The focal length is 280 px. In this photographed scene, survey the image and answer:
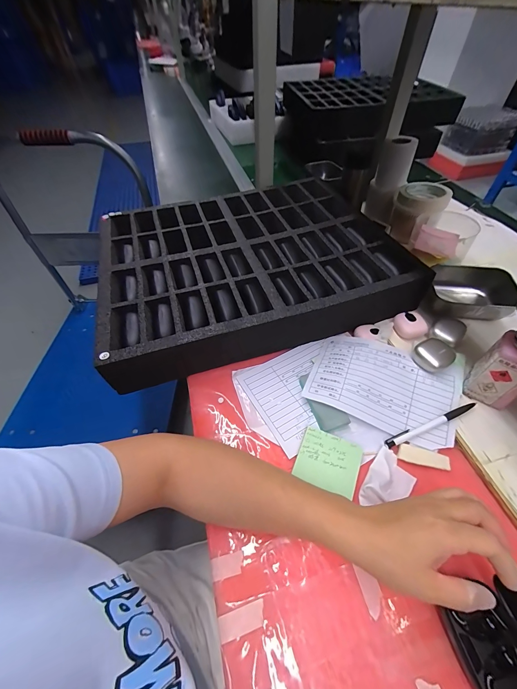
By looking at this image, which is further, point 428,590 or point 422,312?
point 422,312

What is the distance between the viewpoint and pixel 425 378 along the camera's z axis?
0.426 metres

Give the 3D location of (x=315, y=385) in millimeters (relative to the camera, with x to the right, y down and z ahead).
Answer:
(84, 62, 421)

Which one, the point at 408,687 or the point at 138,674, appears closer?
the point at 138,674

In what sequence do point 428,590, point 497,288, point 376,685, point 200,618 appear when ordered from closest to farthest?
point 428,590
point 376,685
point 200,618
point 497,288

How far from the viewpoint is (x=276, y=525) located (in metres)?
0.284

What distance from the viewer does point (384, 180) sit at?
25.86 inches

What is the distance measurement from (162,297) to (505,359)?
48.2cm

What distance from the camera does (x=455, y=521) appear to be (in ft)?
0.811

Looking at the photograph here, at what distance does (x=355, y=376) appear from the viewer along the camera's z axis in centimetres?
42.4

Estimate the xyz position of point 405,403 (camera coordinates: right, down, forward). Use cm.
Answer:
(21.3, 8.5, 40.9)

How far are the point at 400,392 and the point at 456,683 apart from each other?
28.7cm

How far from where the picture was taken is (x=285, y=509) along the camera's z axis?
28.2 centimetres

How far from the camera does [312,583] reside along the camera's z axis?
0.295m

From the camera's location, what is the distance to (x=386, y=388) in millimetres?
418

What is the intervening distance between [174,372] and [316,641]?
1.117 ft

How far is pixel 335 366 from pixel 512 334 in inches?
8.72

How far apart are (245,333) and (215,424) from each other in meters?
0.137

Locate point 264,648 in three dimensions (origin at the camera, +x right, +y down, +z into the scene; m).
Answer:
(0.005, 0.285, 0.265)

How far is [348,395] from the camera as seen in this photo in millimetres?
407

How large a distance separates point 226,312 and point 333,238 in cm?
28.6

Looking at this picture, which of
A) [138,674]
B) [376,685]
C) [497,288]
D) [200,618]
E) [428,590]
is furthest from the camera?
[497,288]

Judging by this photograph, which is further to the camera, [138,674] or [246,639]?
[246,639]
